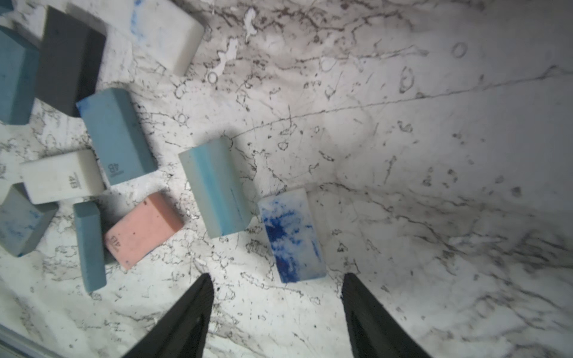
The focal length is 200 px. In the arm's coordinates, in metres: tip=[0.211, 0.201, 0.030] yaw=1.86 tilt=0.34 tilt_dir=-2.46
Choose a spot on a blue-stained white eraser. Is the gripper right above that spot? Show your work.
Blue-stained white eraser: at (292, 235)
Where the gripper would land: (283, 270)
Gap right in the picture: about 0.004 m
Gap up in the picture: about 0.020 m
Picture right, in the arm's axes = (cos(yaw), sin(yaw)) = (cos(1.86), sin(1.86)) = (-0.285, 0.958)
Picture up, in the arm's axes = (-sin(yaw), cos(yaw)) = (-0.958, -0.285)
Move = gap right * picture right + gap up * picture up = 0.004 * (-0.285, 0.958) + 0.020 * (-0.958, -0.285) = (-0.020, -0.002) m
Target = tip + move = (0.211, 0.201) + (-0.020, -0.002) = (0.191, 0.199) m
Distance to move = sqrt((-0.020)^2 + (-0.002)^2) = 0.02010 m
Lined up (within 0.02 m)? 0.02010 >= 0.02, so no
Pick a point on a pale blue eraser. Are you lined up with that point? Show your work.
Pale blue eraser: at (216, 189)
Where the gripper would land: (283, 270)
Gap right in the picture: about -0.033 m
Gap up in the picture: about 0.042 m
Picture right, in the arm's axes = (cos(yaw), sin(yaw)) = (cos(1.86), sin(1.86)) = (-0.285, 0.958)
Picture up, in the arm's axes = (-sin(yaw), cos(yaw)) = (-0.958, -0.285)
Move = gap right * picture right + gap up * picture up = -0.033 * (-0.285, 0.958) + 0.042 * (-0.958, -0.285) = (-0.031, -0.044) m
Target = tip + move = (0.211, 0.201) + (-0.031, -0.044) = (0.180, 0.157) m
Distance to move = sqrt((-0.031)^2 + (-0.044)^2) = 0.054 m
Lined up (within 0.02 m)? 0.054 >= 0.02, so no
